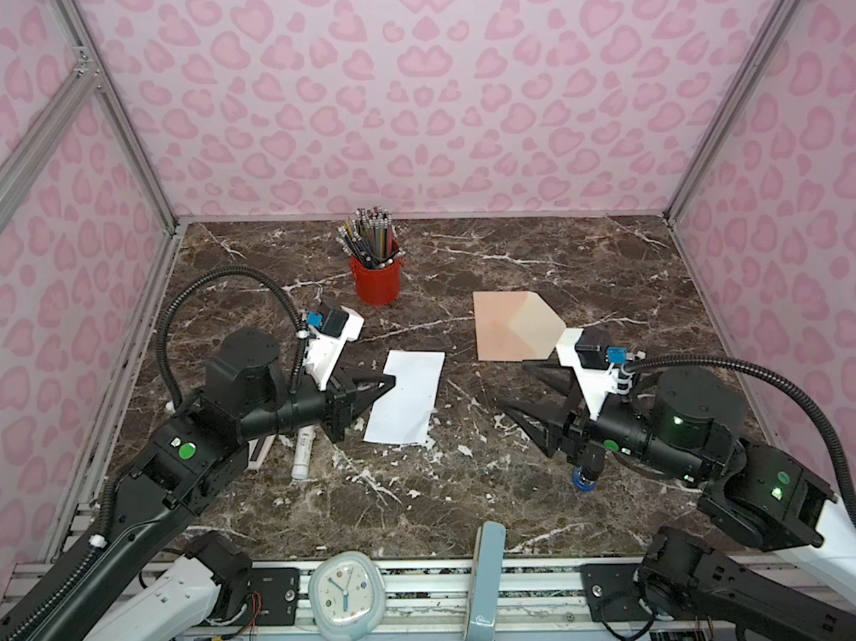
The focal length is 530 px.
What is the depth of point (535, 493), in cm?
84.2
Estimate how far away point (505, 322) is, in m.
1.05
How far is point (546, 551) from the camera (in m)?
0.79
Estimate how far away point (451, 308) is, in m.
1.07
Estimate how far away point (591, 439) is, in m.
0.56
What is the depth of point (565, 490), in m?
0.84
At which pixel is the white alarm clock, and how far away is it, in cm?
(348, 591), 72.8 cm
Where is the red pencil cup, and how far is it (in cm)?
(376, 291), 107.9 cm
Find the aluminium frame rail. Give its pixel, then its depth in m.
(418, 597), 0.759 m
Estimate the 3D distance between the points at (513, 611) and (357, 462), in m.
0.31
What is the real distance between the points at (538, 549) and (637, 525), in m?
0.16
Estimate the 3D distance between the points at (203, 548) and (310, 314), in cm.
34.8
